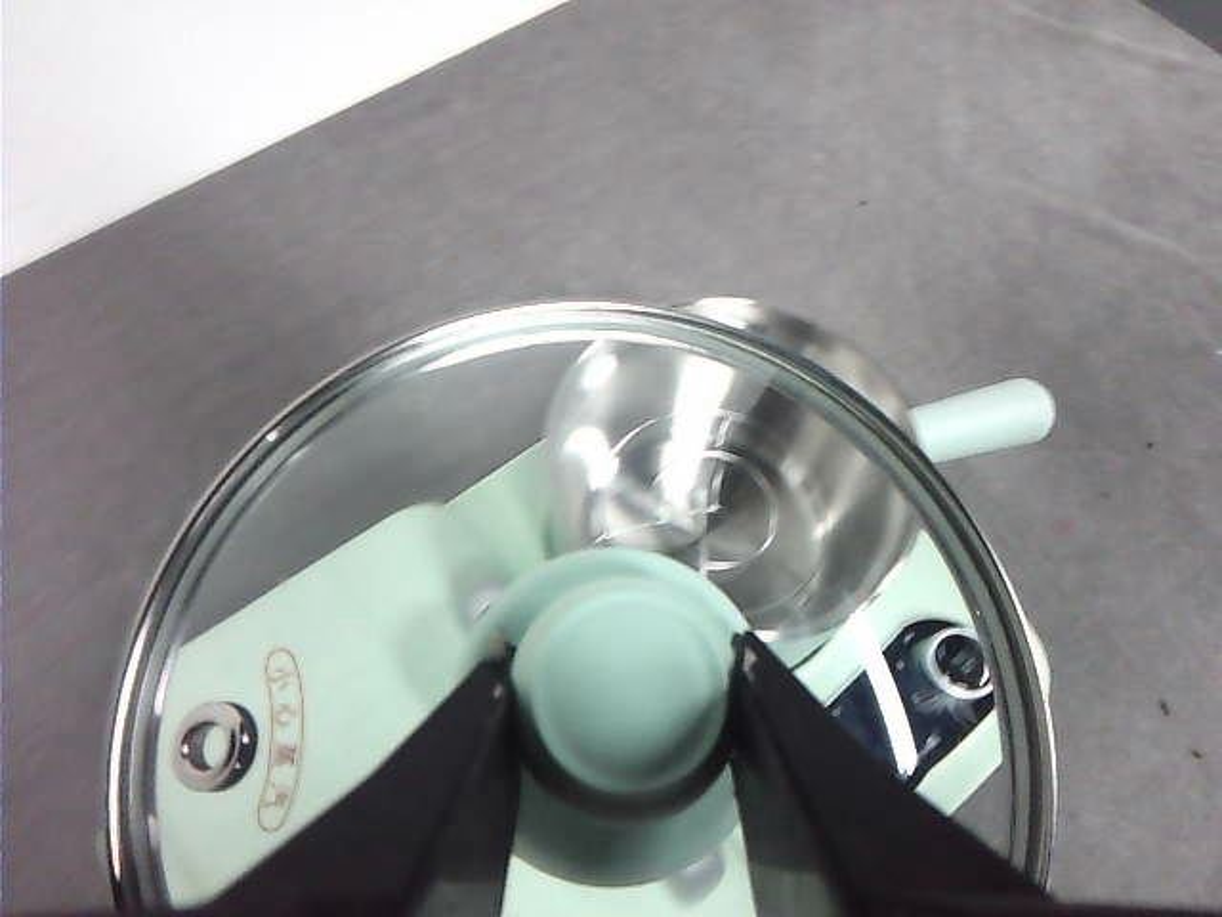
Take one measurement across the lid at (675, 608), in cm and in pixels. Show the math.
Physical span ≈ 15.8 cm
Edge pixels: (148, 602), (1020, 613)
Span in pixels = sqrt((1020 - 148)^2 + (613 - 602)^2) = 872 px
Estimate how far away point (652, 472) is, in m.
0.208
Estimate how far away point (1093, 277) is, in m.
0.601
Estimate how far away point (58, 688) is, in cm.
42.4
